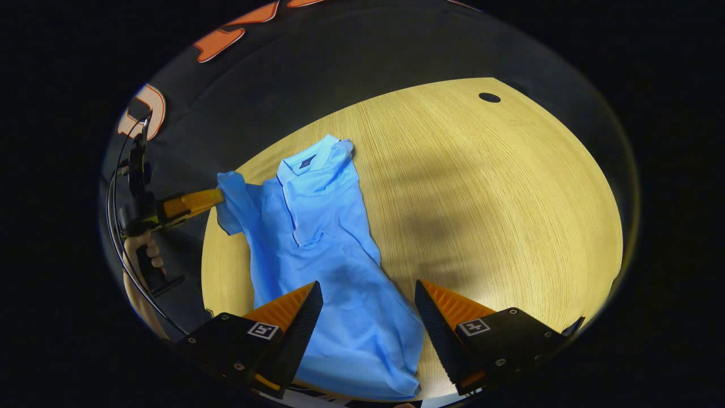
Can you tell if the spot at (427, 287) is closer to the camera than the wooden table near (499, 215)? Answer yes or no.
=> yes
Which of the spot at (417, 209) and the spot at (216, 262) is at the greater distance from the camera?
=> spot at (216, 262)
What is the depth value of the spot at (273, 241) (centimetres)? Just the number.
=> 30.3
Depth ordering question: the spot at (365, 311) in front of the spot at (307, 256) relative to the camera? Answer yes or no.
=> yes
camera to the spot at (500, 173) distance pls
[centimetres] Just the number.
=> 20.7
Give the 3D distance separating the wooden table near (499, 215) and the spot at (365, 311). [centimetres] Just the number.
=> 21.8
